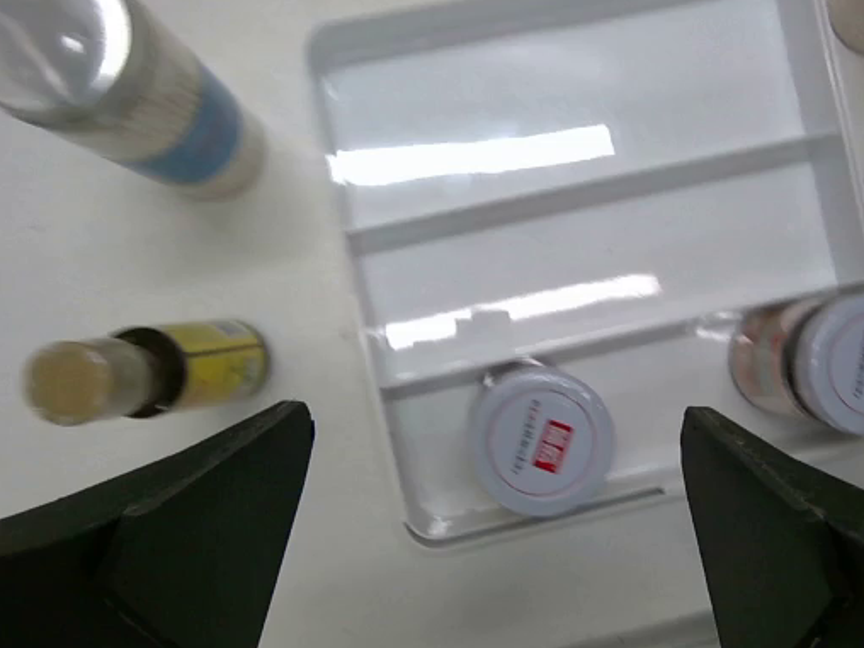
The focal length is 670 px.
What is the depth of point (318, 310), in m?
0.367
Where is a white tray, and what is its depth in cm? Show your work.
Position in the image: (587, 167)
Edge pixels: (359, 289), (861, 188)
Size in pixels = √((861 - 359)² + (289 - 188)²) = 512 px
True size ≈ 27.2 cm
Distance = focal length × true size / size in pixels = 670 × 27.2 / 512 = 35.6 cm
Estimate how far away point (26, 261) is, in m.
0.354
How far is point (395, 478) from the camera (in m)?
0.356
